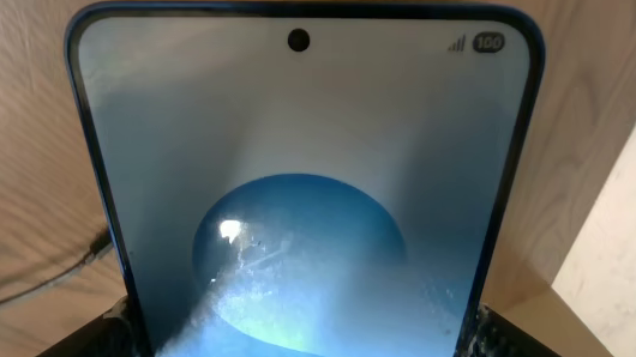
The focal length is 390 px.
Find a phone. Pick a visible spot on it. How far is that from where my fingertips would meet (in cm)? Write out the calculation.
Where the fingertips would meet: at (301, 326), depth ≈ 9.5 cm
Phone: at (306, 127), depth ≈ 7.1 cm
Forward = object depth − fingertip depth = 7.1 − 9.5 = -2.4 cm
Right of the fingertips ≈ 0.1 cm
Down from the fingertips ≈ -4.5 cm
Distance = √(forward² + right² + down²) = √((-2.4)² + 0.1² + (-4.5)²) = 5.1 cm
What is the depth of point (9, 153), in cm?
19.6
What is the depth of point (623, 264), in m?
0.575
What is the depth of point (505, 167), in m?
0.072
